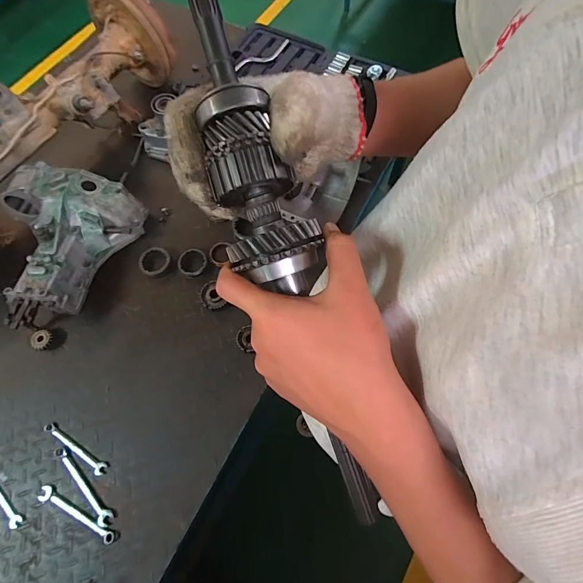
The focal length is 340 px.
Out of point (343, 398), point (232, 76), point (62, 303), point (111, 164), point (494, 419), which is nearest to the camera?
point (494, 419)

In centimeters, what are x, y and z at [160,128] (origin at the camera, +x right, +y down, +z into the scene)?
(-32.8, -41.1, 86.6)

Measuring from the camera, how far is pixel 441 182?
223 millimetres

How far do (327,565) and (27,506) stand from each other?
104.7 centimetres

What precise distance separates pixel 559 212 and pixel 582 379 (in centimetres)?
7.3

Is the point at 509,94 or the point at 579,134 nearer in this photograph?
the point at 579,134

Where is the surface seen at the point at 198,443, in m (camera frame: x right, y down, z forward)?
(-0.179, 0.292, 0.661)

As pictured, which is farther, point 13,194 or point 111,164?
point 111,164

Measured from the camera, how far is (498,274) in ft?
0.589

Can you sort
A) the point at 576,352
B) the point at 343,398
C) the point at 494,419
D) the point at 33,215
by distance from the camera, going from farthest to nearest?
the point at 33,215 > the point at 343,398 > the point at 494,419 > the point at 576,352

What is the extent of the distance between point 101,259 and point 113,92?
0.466 meters

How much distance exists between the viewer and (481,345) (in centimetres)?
17.5

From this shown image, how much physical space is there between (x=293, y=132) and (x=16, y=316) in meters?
0.730

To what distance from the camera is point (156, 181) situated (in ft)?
2.918

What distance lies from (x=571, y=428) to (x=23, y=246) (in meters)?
1.079

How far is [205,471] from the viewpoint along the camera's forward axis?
2.103 feet

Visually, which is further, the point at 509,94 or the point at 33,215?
the point at 33,215

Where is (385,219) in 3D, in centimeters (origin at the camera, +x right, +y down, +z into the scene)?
(7.3, -5.6, 26.5)

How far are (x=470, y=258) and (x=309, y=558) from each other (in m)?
1.469

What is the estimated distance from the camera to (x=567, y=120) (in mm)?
150

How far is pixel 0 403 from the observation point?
2.286 feet

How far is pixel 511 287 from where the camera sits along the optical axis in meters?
0.169

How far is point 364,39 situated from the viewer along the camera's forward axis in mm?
2031
